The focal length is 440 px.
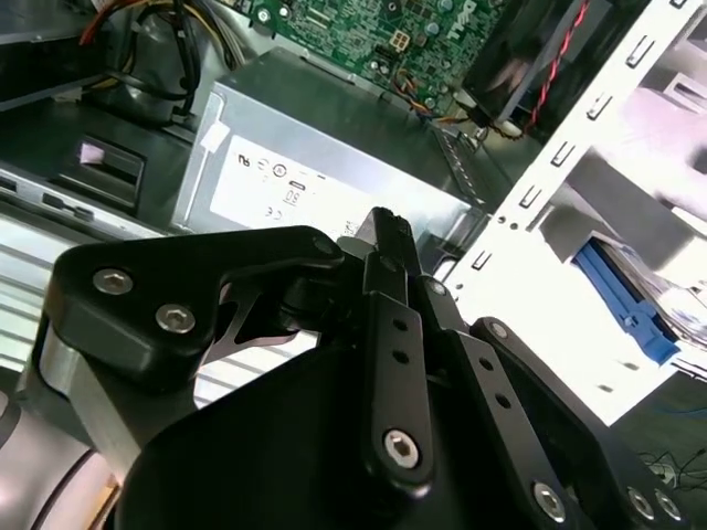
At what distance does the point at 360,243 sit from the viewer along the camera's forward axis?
140 mm

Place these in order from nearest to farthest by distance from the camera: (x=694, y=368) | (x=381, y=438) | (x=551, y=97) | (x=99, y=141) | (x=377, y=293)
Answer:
(x=381, y=438) < (x=377, y=293) < (x=551, y=97) < (x=99, y=141) < (x=694, y=368)

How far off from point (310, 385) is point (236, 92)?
153mm

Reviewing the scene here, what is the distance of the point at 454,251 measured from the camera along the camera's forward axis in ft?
0.710

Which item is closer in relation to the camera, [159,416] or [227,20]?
[159,416]

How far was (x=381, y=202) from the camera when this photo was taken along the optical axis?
21.3 cm

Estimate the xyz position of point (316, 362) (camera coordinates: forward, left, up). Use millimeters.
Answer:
(84, 7, -19)

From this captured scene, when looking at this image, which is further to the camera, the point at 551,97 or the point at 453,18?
the point at 453,18

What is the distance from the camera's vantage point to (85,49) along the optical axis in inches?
11.17

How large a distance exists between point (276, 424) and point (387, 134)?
21.2 centimetres

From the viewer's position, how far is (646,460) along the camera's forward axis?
180.7 centimetres

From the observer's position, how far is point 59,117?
0.290m

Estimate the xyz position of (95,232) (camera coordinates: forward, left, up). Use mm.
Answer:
(217, 129, 15)

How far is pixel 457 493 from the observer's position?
68 millimetres

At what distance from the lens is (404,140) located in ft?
0.849

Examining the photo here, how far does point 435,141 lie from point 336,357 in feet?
0.792

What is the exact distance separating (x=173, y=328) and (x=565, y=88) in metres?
0.179

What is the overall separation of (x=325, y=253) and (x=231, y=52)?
244 mm

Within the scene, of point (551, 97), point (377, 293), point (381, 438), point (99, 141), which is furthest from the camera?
point (99, 141)

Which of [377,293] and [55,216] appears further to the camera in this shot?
[55,216]

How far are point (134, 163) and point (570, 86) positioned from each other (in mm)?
199

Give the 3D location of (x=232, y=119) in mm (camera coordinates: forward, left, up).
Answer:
(195, 54, 64)

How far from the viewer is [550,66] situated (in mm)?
177
